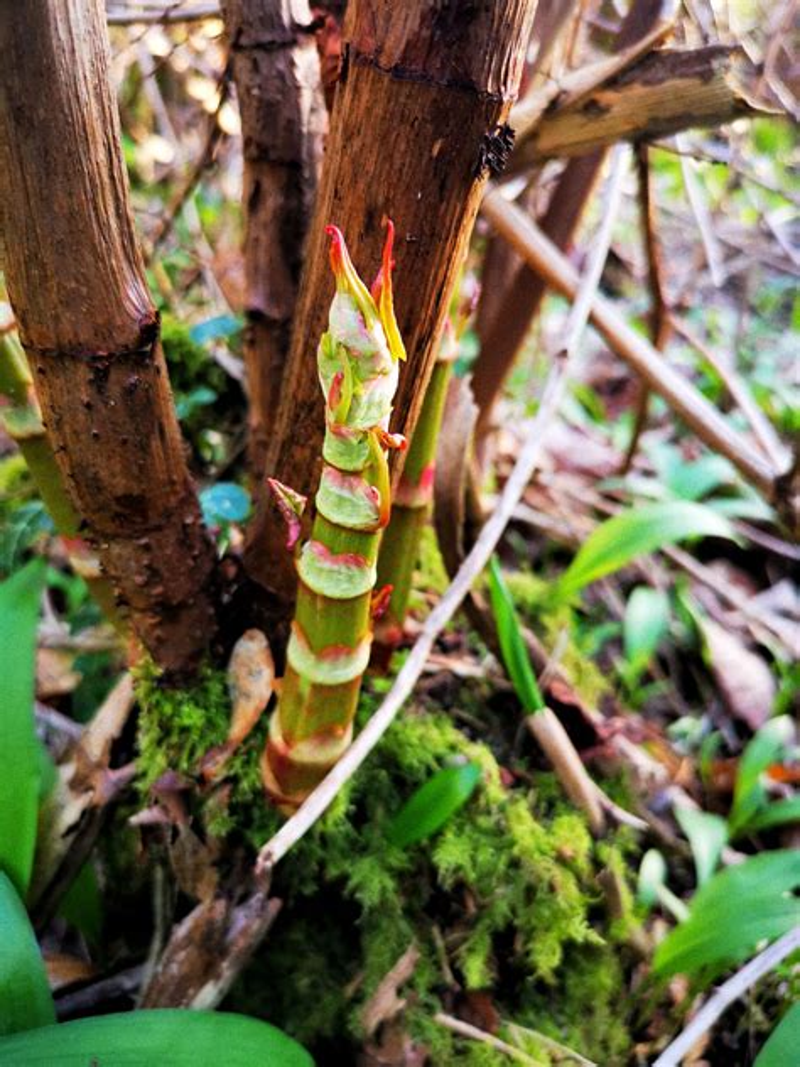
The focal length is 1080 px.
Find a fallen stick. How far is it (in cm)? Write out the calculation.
Pixel: (630, 343)
Edge pixels: (485, 198), (775, 495)
Apparent span = √((775 - 485)² + (495 - 198)²) = 415 px
Physical span ≈ 18.3 cm
Distance from the camera = focal length · physical span / apparent span = 1080 · 18.3 / 415 = 47.6 cm
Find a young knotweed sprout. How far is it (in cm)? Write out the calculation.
Pixel: (338, 532)
Edge pixels: (292, 806), (389, 223)
Apparent span = √((389 - 292)² + (806 - 223)²) = 591 px
Physical span ≈ 16.7 cm
Distance from the camera = focal length · physical span / apparent span = 1080 · 16.7 / 591 = 30.5 cm
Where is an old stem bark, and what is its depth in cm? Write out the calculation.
Pixel: (647, 103)
Edge pixels: (515, 152), (753, 68)
Apparent span = √((753 - 515)² + (152 - 68)²) = 252 px
Physical span ≈ 8.4 cm
Distance from the camera = focal length · physical span / apparent span = 1080 · 8.4 / 252 = 36.0 cm
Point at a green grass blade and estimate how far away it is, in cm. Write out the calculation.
Pixel: (638, 539)
Edge pixels: (556, 586), (711, 509)
Apparent span = √((711 - 556)² + (586 - 509)²) = 173 px
Physical span ≈ 7.2 cm
Distance from the camera = focal length · physical span / apparent span = 1080 · 7.2 / 173 = 44.9 cm
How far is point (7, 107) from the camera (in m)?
0.261
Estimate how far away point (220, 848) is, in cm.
36.2
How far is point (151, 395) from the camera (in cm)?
31.3
